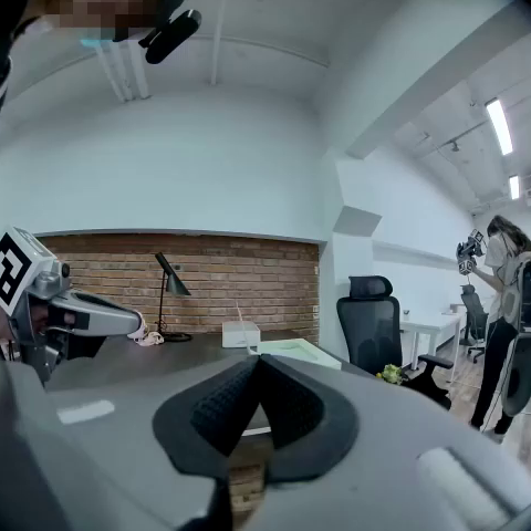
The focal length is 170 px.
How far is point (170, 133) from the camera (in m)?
1.007
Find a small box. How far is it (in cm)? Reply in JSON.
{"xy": [236, 332], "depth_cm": 86.1}
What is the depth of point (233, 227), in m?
1.062
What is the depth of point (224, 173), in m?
1.078
